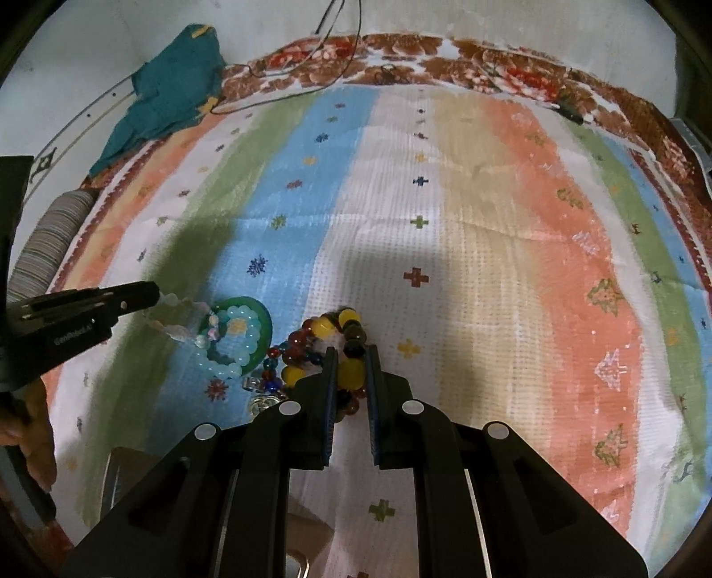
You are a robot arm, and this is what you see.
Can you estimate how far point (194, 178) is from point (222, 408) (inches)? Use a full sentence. The distance separating point (222, 408) and point (194, 178) is roughly 13.7 in.
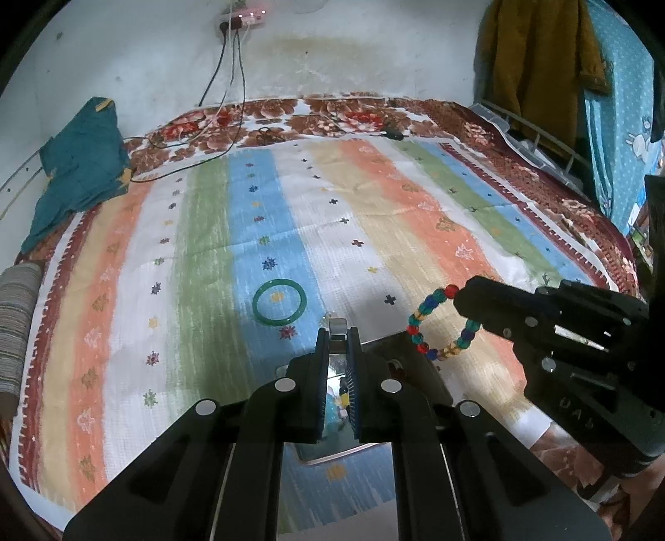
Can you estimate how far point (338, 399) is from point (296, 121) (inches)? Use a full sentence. The distance separating point (296, 121) and point (338, 399) is roughly 33.6 in.
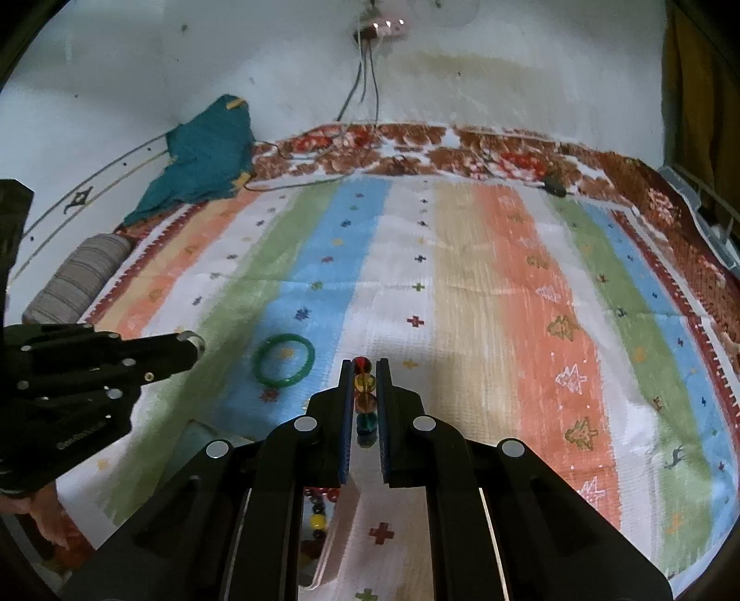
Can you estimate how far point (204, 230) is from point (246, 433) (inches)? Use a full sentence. The distance separating point (246, 433) and point (204, 230) is roughly 20.0 in.
